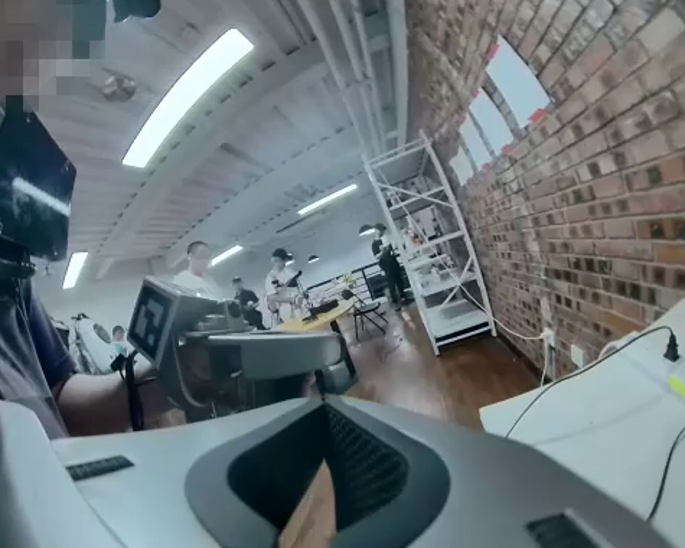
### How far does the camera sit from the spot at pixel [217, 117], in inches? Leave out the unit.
66.7

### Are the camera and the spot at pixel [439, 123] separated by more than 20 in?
Yes.

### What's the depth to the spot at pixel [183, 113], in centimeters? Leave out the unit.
98.5

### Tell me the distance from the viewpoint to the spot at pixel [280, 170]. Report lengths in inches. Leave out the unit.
122.9

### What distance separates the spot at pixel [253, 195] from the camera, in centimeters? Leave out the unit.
330.7

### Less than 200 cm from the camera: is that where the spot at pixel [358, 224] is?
No.

